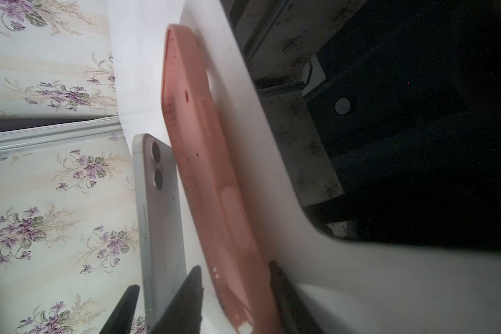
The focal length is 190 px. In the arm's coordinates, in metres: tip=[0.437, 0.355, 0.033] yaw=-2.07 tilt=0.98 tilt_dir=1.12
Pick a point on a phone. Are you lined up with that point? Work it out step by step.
Phone: pixel (155, 171)
Going straight down, the gripper lands at: (260, 256)
Offset right in the picture ≈ -0.064 m
Offset up in the picture ≈ 0.030 m
Picture right, in the arm's axes = (cos(yaw), sin(yaw)) = (cos(-2.07), sin(-2.07)) = (-0.479, -0.878)
Picture up, in the arm's axes = (-sin(yaw), cos(yaw)) = (0.878, -0.479)
Move = offset right × picture right + offset up × picture up = -0.064 × (-0.479, -0.878) + 0.030 × (0.878, -0.479) = (0.057, 0.042) m
New position = tip + move = (0.437, 0.355) + (0.057, 0.042) = (0.494, 0.397) m
Distance to move = √(0.057² + 0.042²) = 0.071 m
Lined up (within 0.02 m)? 0.071 ≥ 0.02, so no
